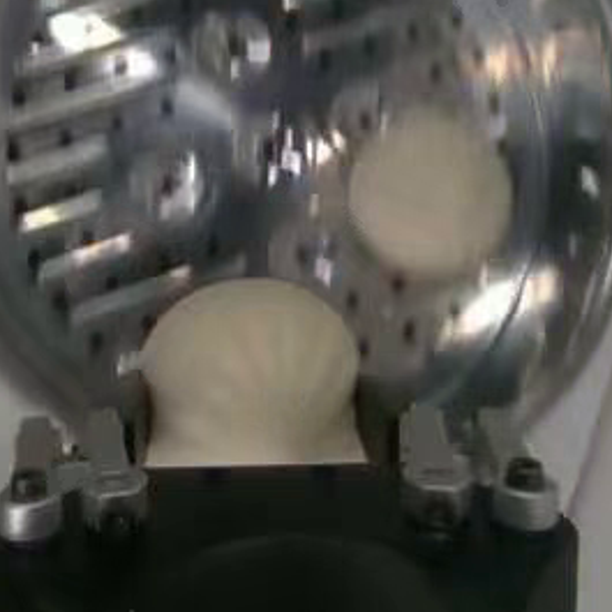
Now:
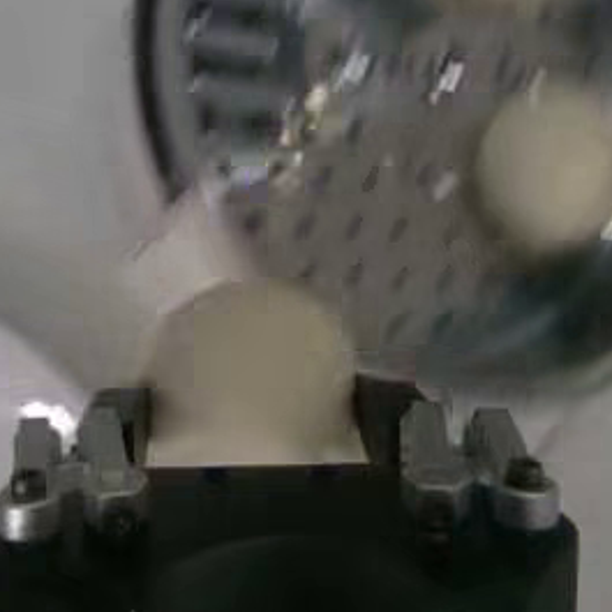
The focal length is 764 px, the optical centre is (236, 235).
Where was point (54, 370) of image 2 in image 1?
hidden
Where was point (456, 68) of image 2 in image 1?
[301, 131]
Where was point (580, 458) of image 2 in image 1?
out of view
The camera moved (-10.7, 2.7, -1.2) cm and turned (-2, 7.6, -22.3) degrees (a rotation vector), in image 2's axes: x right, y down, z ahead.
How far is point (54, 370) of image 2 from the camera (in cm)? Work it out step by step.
Same point in image 1: hidden, so can't triangulate
Depth by eye ≈ 43.9 cm
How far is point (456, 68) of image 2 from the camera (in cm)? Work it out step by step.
Same point in image 1: (301, 131)
Lens distortion: small
With the camera's turn undone = (301, 131) rotated by (2, -7.6, 22.3) degrees = (242, 118)
Disparity in x = 242 - 456 = -214 px
Pixels from centre = 242 - 236 = 6 px
Depth = (focal length * move right - pixels from centre * move ahead) / disparity = (764 * (-10.7) - 6 * (-1.2)) / (-214) = (-8174.8 - (-7.2)) / (-214) = -8167.6 / (-214) = 38.2 cm
